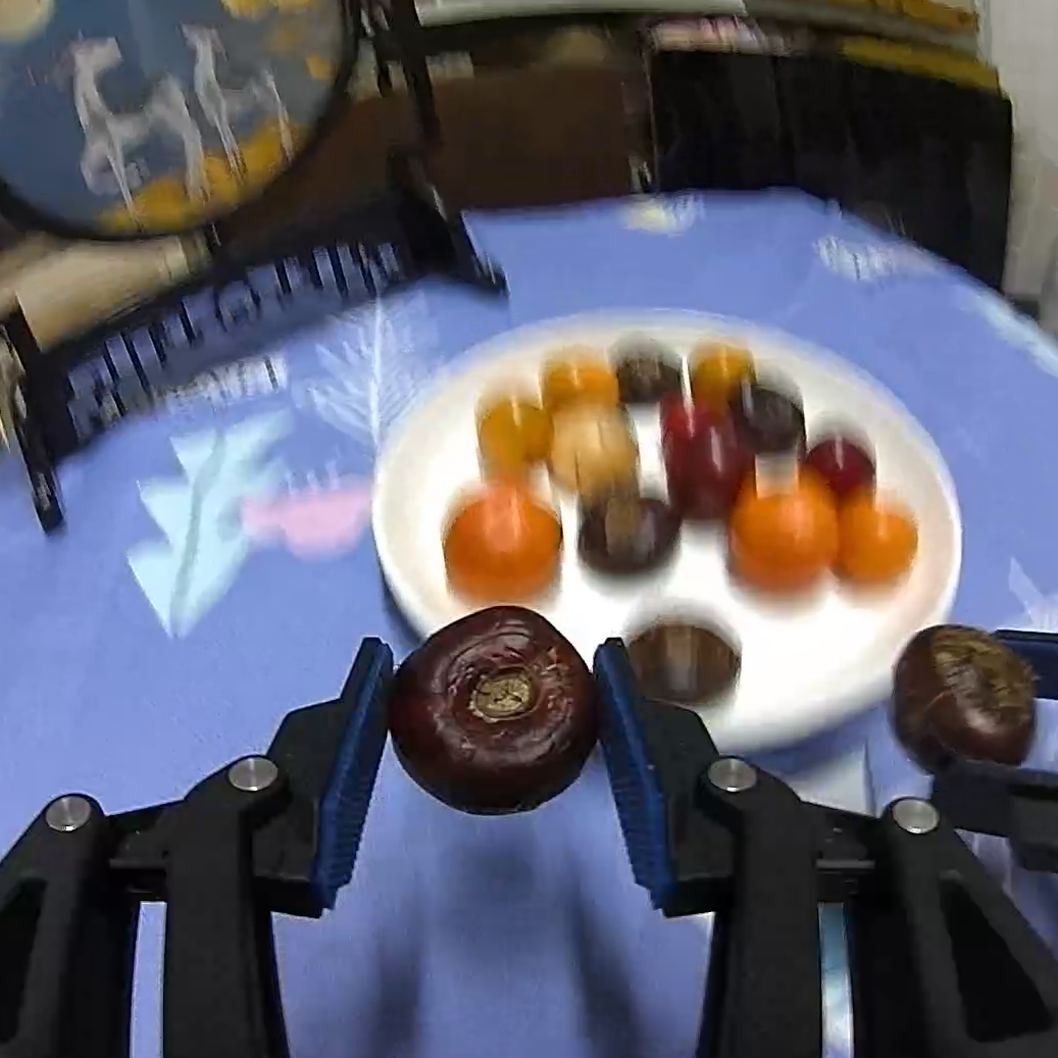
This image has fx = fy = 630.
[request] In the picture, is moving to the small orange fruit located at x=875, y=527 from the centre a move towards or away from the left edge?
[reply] away from
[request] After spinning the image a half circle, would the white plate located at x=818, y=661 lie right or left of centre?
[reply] left
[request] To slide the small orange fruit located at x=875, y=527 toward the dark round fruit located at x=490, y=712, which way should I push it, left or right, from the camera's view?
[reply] left
